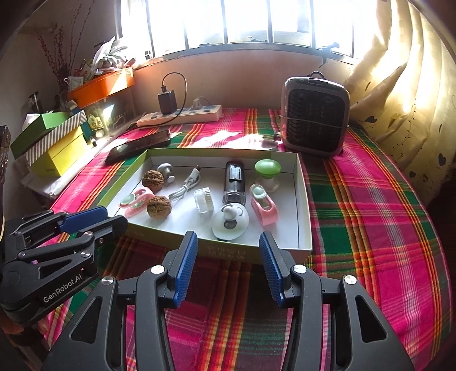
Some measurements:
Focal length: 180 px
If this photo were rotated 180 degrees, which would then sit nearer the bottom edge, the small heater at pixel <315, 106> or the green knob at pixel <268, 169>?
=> The small heater
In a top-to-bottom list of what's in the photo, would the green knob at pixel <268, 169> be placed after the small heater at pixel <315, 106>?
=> Yes
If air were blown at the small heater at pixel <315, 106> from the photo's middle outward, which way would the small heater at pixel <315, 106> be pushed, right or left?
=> Right
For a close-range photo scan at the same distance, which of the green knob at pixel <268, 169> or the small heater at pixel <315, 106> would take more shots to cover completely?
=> The small heater
